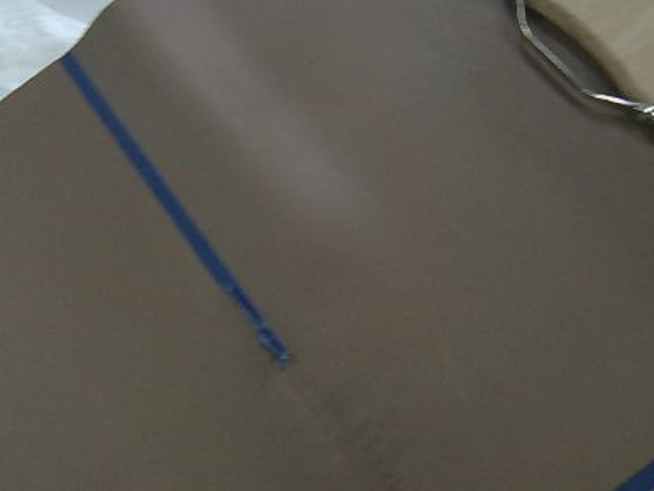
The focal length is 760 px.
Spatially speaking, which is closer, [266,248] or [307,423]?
[307,423]

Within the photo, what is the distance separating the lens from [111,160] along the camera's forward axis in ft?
1.476

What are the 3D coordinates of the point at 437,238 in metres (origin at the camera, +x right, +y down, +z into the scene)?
(0.058, -0.003, 0.402)

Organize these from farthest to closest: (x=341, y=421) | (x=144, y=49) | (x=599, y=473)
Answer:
(x=144, y=49), (x=341, y=421), (x=599, y=473)

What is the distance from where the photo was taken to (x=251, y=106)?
0.445m

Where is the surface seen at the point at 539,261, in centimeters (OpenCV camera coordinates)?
(10.8, 0.8, 39.0)

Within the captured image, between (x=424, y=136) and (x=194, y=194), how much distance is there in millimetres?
135

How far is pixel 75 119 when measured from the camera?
464 millimetres

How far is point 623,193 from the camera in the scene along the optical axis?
392 millimetres

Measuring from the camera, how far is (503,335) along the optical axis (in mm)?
382

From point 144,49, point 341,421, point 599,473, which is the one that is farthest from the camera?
point 144,49

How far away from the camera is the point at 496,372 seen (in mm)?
378

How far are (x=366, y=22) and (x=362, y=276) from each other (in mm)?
155

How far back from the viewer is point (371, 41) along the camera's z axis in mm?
444

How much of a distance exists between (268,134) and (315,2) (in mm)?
89

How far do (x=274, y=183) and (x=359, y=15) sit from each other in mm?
115

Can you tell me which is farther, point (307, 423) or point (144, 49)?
point (144, 49)

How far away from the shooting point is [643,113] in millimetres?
389

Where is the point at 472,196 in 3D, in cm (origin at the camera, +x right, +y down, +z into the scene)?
(7.7, -2.6, 40.6)

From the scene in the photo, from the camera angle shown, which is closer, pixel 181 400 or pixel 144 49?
pixel 181 400

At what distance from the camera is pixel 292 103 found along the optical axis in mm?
441

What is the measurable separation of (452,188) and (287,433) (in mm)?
155

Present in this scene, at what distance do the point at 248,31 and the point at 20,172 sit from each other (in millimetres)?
164
